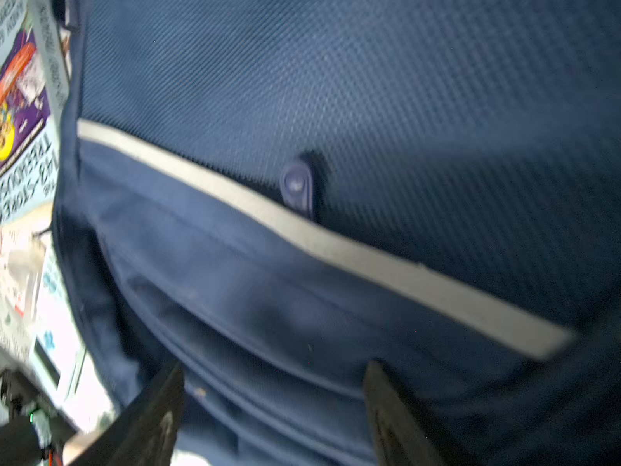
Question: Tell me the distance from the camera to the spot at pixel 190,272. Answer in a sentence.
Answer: The z-distance from the camera to the spot at pixel 190,272 is 0.111 metres.

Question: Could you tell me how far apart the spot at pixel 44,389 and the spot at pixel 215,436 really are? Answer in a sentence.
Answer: The distance from the spot at pixel 44,389 to the spot at pixel 215,436 is 0.297 metres.

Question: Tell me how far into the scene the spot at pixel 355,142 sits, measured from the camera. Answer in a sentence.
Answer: Along the camera's viewing axis, the spot at pixel 355,142 is 0.079 metres out.

